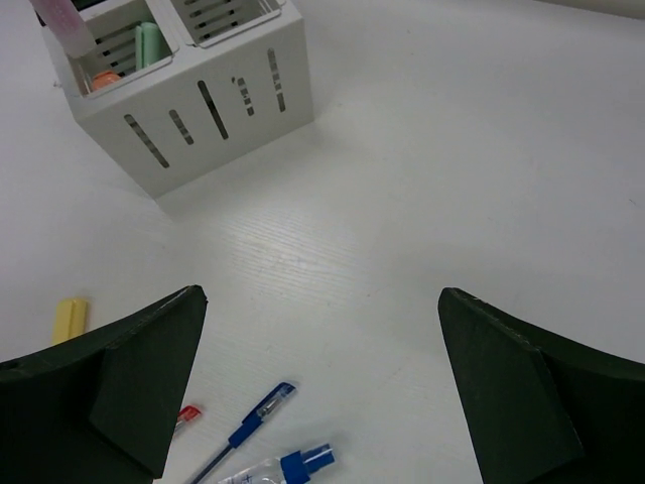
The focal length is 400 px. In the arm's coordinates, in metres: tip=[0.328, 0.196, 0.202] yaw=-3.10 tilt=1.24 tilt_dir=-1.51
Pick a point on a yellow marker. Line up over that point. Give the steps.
Yellow marker: pixel (69, 318)
Spot straight below the gripper: (336, 355)
Gap right in the image ≈ -0.233 m
Gap up in the image ≈ 0.029 m
Image right, in the arm's axes = (cos(yaw), sin(yaw)) = (cos(-3.10), sin(-3.10)) = (-0.999, -0.042)
Image up, in the arm's axes = (-sin(yaw), cos(yaw)) = (0.042, -0.999)
Move = gap right × image right + gap up × image up = -0.233 × (-0.999, -0.042) + 0.029 × (0.042, -0.999) = (0.234, -0.019) m
New position = tip + move = (0.328, 0.196) + (0.234, -0.019) = (0.562, 0.177) m
Length of the move = √(0.234² + (-0.019)²) = 0.235 m
Already lined up (within 0.02 m)? 0.235 ≥ 0.02, so no
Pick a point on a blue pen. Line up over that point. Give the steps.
Blue pen: pixel (252, 418)
Spot straight below the gripper: (336, 355)
Gap right in the image ≈ -0.066 m
Gap up in the image ≈ -0.050 m
Image right, in the arm's axes = (cos(yaw), sin(yaw)) = (cos(-3.10), sin(-3.10)) = (-0.999, -0.042)
Image up, in the arm's axes = (-sin(yaw), cos(yaw)) = (0.042, -0.999)
Move = gap right × image right + gap up × image up = -0.066 × (-0.999, -0.042) + (-0.050) × (0.042, -0.999) = (0.064, 0.053) m
New position = tip + move = (0.328, 0.196) + (0.064, 0.053) = (0.392, 0.249) m
Length of the move = √(0.064² + 0.053²) = 0.083 m
Already lined up (within 0.02 m)? 0.083 ≥ 0.02, so no
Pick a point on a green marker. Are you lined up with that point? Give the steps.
Green marker: pixel (151, 45)
Spot straight below the gripper: (336, 355)
Gap right in the image ≈ -0.149 m
Gap up in the image ≈ 0.239 m
Image right, in the arm's axes = (cos(yaw), sin(yaw)) = (cos(-3.10), sin(-3.10)) = (-0.999, -0.042)
Image up, in the arm's axes = (-sin(yaw), cos(yaw)) = (0.042, -0.999)
Move = gap right × image right + gap up × image up = -0.149 × (-0.999, -0.042) + 0.239 × (0.042, -0.999) = (0.159, -0.233) m
New position = tip + move = (0.328, 0.196) + (0.159, -0.233) = (0.487, -0.037) m
Length of the move = √(0.159² + (-0.233)²) = 0.282 m
Lined up (within 0.02 m)? 0.282 ≥ 0.02, so no
